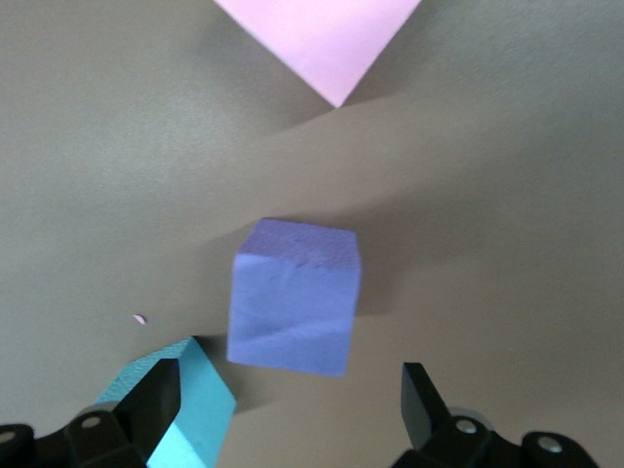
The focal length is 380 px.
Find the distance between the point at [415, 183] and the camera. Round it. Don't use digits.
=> twenty-two centimetres
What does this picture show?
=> Three coloured blocks and a tiny pink scrap lie on a plain grey-beige surface, with two black gripper fingers at the bottom.
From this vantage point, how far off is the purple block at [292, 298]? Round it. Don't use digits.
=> eighteen centimetres
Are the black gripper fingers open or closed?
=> Open
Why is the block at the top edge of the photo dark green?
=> It isn't green; it's pink.
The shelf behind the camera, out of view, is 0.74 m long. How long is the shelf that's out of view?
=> 0.74 m
